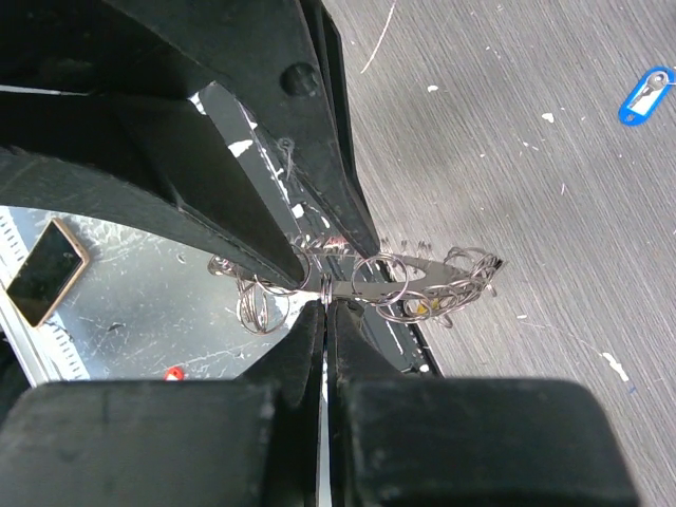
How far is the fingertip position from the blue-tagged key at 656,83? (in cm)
36.2 centimeters.
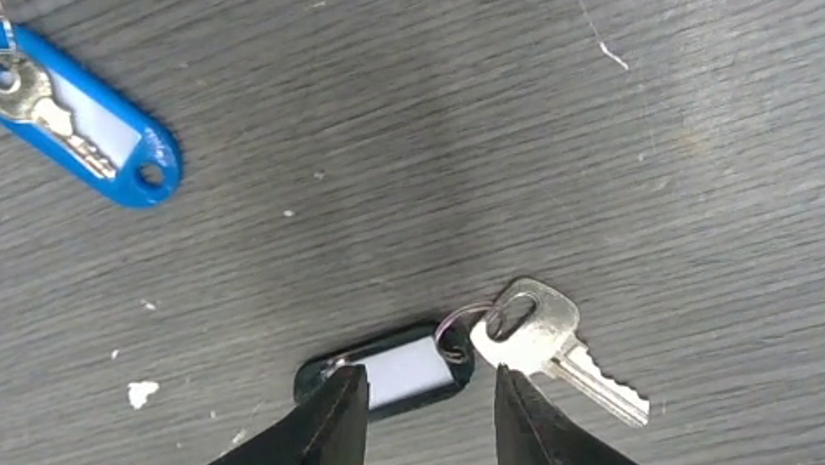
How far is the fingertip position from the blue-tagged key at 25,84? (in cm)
10.6 centimeters.
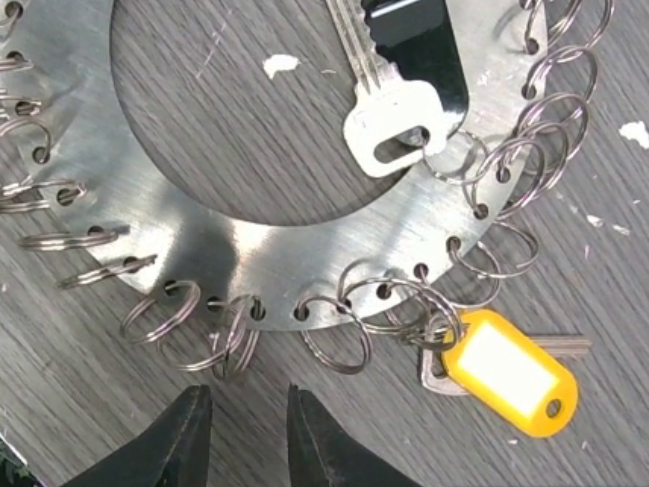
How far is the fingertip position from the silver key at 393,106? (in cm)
8.5 centimeters.
